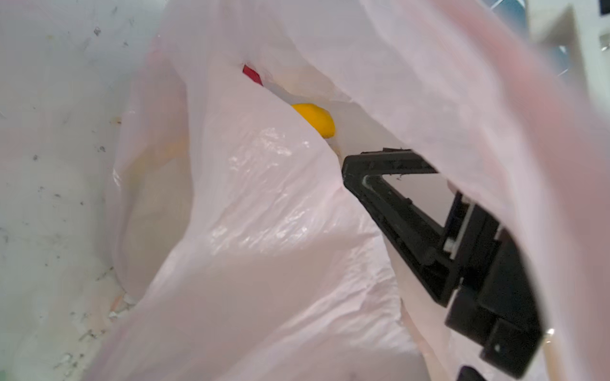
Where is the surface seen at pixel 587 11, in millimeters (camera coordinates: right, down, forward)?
(93, -55, 99)

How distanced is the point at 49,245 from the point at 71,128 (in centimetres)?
8.3

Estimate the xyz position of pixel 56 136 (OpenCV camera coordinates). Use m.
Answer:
(-0.176, -0.036, 0.248)

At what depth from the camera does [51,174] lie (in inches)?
9.32

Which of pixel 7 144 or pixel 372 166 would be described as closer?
pixel 372 166

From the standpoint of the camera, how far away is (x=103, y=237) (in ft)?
0.775

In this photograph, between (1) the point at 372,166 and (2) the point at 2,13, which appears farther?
(2) the point at 2,13

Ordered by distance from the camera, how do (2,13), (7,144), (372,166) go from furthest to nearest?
1. (2,13)
2. (7,144)
3. (372,166)

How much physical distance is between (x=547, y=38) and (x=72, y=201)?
0.923ft

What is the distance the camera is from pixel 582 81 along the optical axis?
103 mm

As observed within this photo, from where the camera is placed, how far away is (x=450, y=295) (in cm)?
11.3

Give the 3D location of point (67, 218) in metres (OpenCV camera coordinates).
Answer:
(-0.157, 0.017, 0.231)

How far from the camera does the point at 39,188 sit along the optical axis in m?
0.230

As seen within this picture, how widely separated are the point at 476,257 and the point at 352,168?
6.8 cm

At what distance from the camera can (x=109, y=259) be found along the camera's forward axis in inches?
9.14

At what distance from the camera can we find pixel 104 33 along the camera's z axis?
300 mm

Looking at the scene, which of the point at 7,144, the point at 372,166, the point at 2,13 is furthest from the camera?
the point at 2,13

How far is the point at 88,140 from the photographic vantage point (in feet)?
0.844

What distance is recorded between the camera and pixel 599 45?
0.100m

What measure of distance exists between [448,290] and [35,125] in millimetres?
283

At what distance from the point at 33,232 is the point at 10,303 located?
40 millimetres

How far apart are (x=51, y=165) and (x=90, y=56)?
9.9 cm
